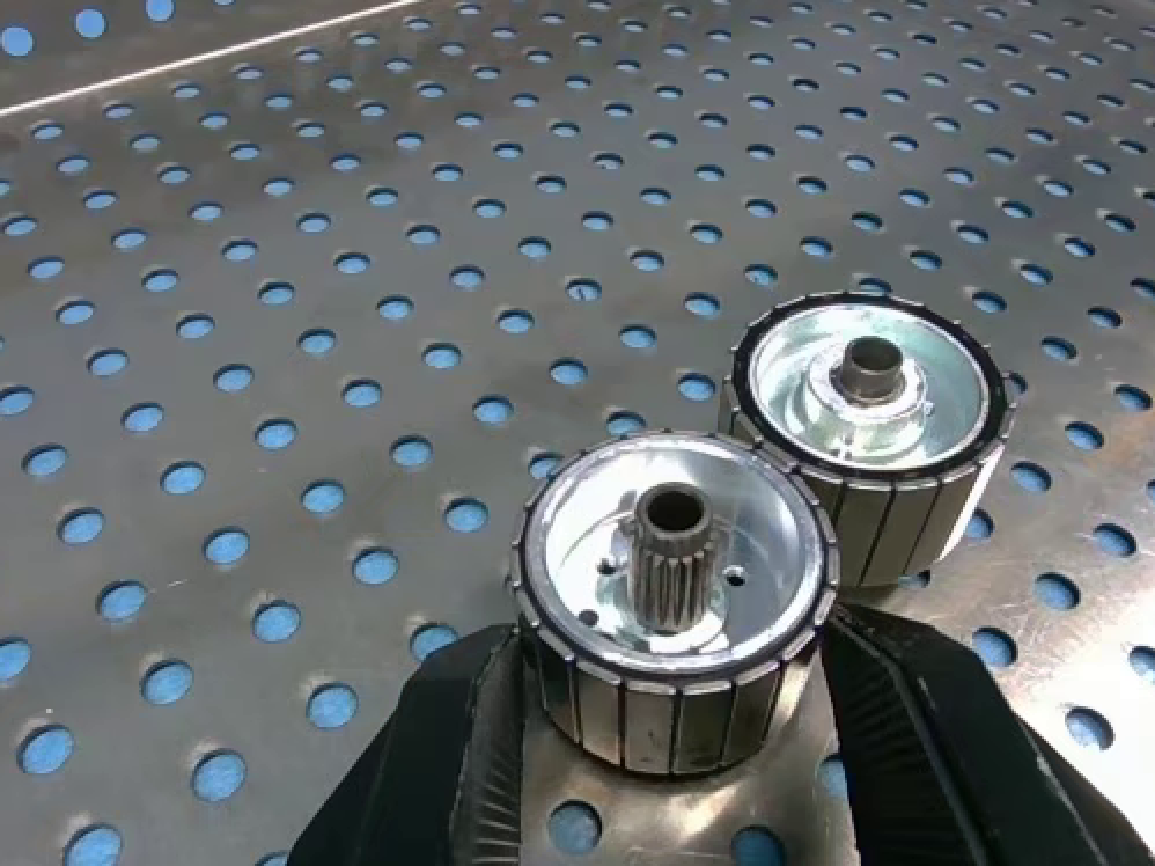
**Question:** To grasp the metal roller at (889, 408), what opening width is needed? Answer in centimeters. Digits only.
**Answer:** 3.9

